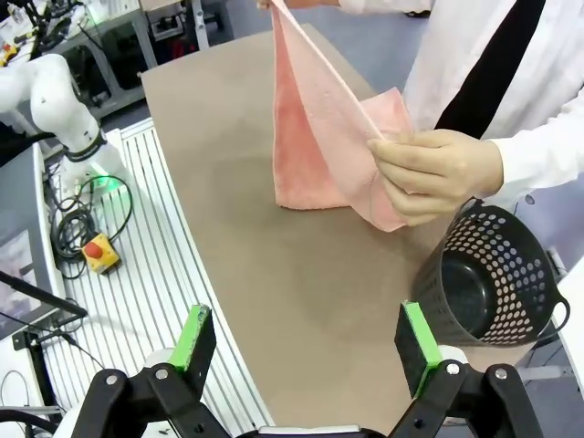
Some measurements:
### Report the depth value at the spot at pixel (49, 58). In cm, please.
About 54.5 centimeters

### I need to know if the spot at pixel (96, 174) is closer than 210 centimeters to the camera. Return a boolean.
True

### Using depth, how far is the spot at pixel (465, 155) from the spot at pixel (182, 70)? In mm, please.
About 875 millimeters

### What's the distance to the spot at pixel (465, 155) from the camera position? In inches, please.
About 12.7 inches

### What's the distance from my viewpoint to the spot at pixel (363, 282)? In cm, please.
About 64.7 centimeters

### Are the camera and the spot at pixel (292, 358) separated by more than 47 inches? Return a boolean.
False

